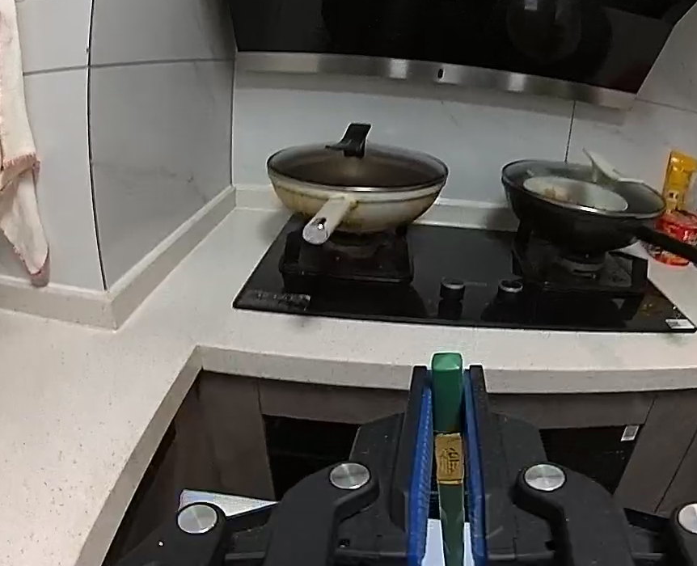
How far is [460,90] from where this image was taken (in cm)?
102.3

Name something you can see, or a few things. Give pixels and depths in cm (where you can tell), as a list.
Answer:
- lidded wok (358, 193): 74.1 cm
- green chopstick (450, 534)
- white counter (527, 347): 66.7 cm
- black pan (576, 206): 73.2 cm

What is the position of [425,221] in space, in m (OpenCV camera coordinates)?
(0.175, -0.141, 1.117)

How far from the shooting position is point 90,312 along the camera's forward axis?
25.59 inches

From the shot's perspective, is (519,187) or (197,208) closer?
(519,187)

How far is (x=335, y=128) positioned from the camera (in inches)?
42.97

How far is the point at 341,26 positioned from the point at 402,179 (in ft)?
1.210

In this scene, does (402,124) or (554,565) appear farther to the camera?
(402,124)

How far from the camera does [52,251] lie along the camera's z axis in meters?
0.631

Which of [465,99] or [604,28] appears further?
[465,99]

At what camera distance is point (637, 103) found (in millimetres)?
976

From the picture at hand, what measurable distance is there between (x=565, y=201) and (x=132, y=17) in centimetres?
76.3

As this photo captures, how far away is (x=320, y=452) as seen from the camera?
734 mm

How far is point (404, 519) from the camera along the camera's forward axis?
7.2cm

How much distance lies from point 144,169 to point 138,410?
1.264ft

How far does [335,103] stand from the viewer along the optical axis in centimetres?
106.7

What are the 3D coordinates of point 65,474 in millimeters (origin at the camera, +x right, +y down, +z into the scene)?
(-293, 192, 418)

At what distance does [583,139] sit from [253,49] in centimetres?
77.6
